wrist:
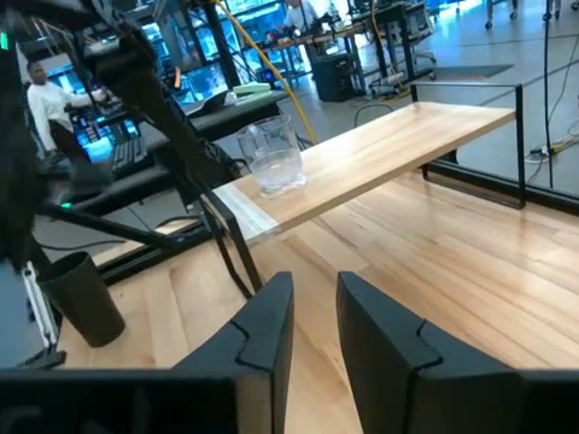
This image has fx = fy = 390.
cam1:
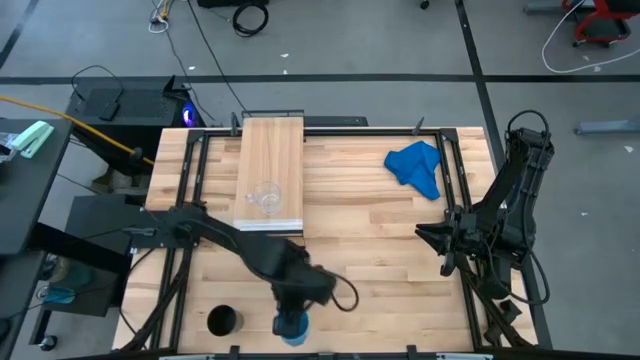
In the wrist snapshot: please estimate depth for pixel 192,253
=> 76.6 cm
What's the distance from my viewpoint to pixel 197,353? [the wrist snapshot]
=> 6.2 cm
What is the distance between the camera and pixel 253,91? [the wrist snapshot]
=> 120.8 cm
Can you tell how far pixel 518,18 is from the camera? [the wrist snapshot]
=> 451.5 cm
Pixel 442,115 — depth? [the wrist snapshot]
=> 59.2 cm
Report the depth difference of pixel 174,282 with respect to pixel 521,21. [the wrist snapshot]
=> -376.0 cm
